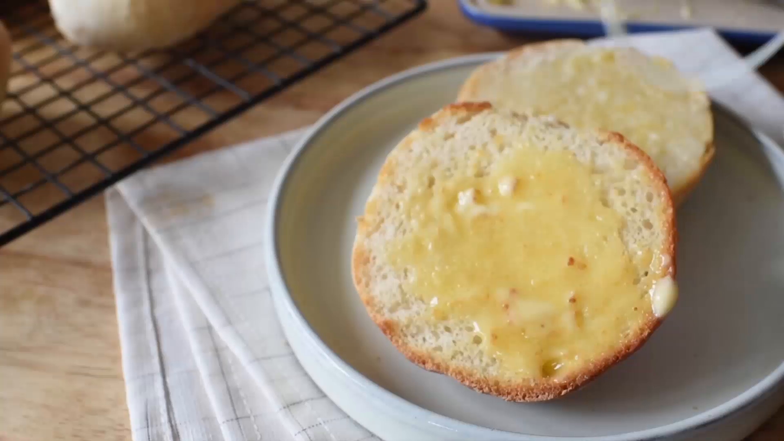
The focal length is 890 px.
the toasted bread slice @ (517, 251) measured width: 3.7 inches
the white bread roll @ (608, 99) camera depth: 12.2 inches
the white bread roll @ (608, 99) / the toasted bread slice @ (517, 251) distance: 3.3 inches
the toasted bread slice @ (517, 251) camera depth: 10.1 inches
